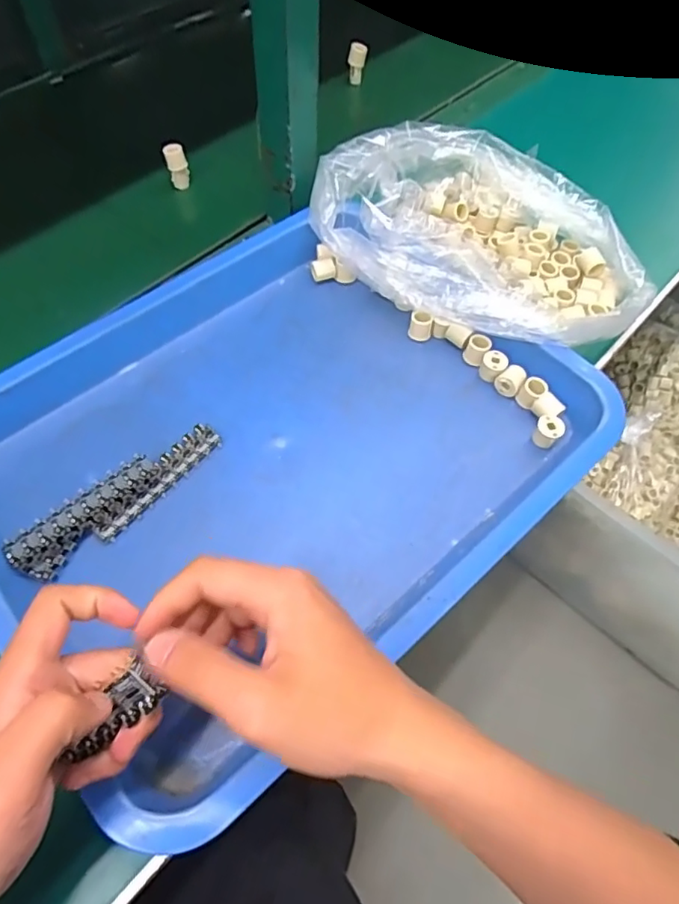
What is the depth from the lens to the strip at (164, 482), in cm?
40.4
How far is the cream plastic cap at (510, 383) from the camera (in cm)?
45.8
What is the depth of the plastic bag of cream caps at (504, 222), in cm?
49.7
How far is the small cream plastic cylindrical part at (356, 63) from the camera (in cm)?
71.2
